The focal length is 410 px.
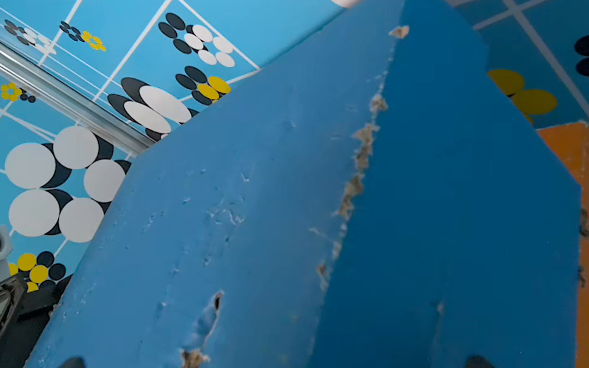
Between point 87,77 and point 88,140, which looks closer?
point 87,77

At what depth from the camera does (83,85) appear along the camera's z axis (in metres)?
0.680

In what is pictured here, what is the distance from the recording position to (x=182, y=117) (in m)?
0.652

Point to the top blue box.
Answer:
(288, 233)

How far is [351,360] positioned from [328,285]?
1.5 centimetres

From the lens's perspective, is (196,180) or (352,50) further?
(196,180)

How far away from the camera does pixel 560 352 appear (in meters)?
0.147

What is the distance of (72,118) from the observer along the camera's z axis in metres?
0.734

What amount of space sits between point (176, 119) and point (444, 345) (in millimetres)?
622

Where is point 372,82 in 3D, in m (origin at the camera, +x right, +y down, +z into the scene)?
(0.020, -0.026, 0.108)

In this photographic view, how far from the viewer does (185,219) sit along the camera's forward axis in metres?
0.174

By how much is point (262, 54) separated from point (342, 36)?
0.307 m

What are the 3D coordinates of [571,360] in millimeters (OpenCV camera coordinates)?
(93, 55, 152)

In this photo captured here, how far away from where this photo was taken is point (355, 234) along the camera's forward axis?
0.094 metres

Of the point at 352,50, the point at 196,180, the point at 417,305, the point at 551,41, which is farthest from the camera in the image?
the point at 551,41

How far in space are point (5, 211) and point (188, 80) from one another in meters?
0.422

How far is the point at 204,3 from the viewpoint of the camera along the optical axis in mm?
383

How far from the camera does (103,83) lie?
2.086ft
